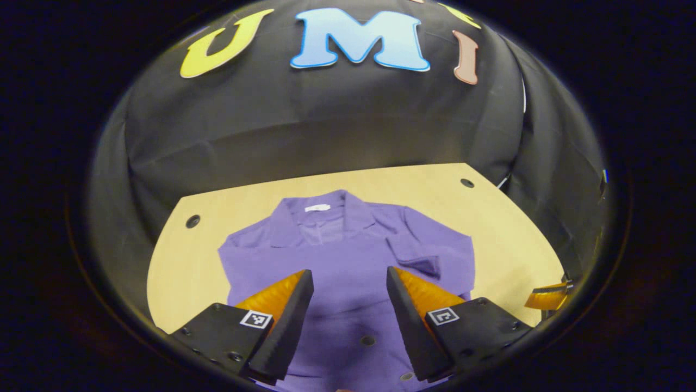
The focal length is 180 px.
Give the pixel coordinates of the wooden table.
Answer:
[505, 228]

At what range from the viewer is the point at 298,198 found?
1.450 ft

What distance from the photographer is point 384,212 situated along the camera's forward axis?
41.1cm

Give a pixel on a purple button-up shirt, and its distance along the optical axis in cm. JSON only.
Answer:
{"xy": [348, 256], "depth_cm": 29.9}

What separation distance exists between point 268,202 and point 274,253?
0.723ft

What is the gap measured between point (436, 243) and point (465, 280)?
4.43 inches

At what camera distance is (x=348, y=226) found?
369mm

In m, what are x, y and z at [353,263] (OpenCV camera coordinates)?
(0.010, 0.127, 0.284)

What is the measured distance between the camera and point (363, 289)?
23.3 cm

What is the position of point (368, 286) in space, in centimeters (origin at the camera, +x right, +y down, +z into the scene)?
(3.2, 15.5, 23.9)

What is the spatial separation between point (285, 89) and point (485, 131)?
0.83m

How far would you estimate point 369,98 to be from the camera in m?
0.44

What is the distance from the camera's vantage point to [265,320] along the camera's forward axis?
2.39 inches

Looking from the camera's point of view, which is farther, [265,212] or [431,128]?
[431,128]

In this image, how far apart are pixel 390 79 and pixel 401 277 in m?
0.57

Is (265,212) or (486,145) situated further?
(486,145)

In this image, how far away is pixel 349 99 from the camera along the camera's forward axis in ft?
1.42

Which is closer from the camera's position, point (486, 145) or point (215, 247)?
point (215, 247)

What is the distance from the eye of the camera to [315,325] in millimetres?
186
